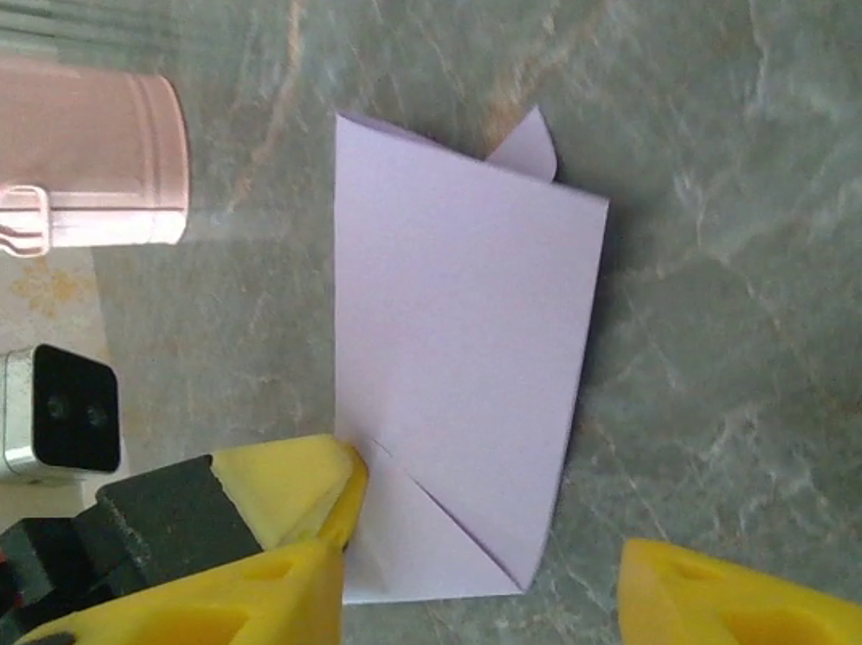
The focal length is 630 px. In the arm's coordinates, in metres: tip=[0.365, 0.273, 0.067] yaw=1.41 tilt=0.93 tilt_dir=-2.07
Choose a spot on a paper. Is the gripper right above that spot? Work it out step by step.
Paper: at (468, 257)
Where the gripper would land: (675, 484)
Gap right in the image ~ -0.055 m
Gap up in the image ~ 0.042 m
Image right, in the arm's axes = (cos(yaw), sin(yaw)) = (cos(1.41), sin(1.41)) = (0.160, 0.987)
Image up, in the arm's axes = (-sin(yaw), cos(yaw)) = (-0.987, 0.160)
Move = gap right * image right + gap up * image up = -0.055 * (0.160, 0.987) + 0.042 * (-0.987, 0.160) = (-0.050, -0.048) m
New position = tip + move = (0.365, 0.273) + (-0.050, -0.048) = (0.315, 0.225) m
Distance to move = sqrt((-0.050)**2 + (-0.048)**2) = 0.069 m
Lined up (within 0.02 m)? 0.069 >= 0.02, so no
